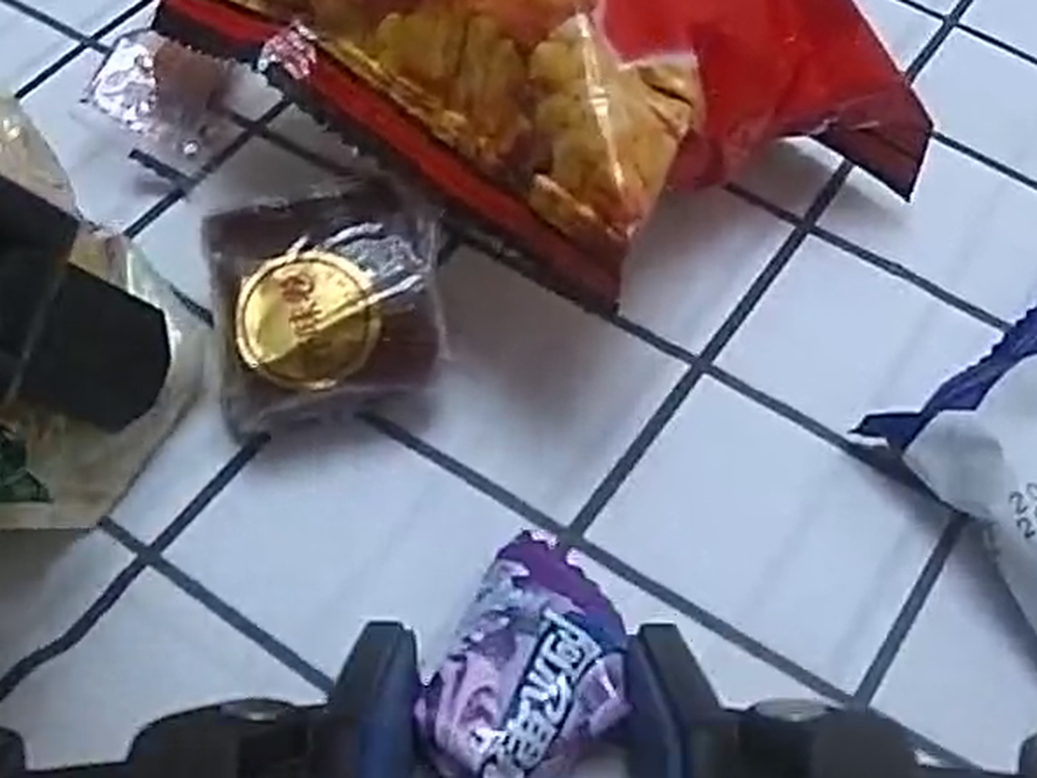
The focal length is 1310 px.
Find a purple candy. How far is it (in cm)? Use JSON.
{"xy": [521, 691], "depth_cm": 14.0}
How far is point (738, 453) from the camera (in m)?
0.195
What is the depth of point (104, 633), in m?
0.172
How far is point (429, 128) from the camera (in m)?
0.182
